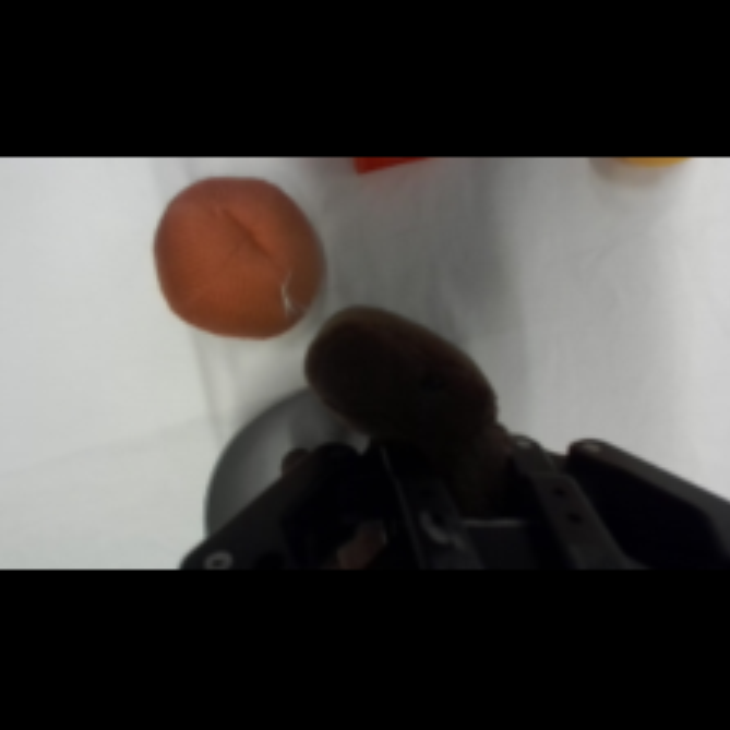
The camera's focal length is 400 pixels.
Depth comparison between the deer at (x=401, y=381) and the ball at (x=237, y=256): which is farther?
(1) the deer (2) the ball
2
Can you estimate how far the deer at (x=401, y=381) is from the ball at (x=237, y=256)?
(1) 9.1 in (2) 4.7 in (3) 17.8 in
2
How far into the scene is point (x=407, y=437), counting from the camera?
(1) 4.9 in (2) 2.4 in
1
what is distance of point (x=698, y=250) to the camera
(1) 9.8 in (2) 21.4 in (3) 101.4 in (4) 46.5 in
1
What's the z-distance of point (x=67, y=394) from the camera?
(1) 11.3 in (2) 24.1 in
1
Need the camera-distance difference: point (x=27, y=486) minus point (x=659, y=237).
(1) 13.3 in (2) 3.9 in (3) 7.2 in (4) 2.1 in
4
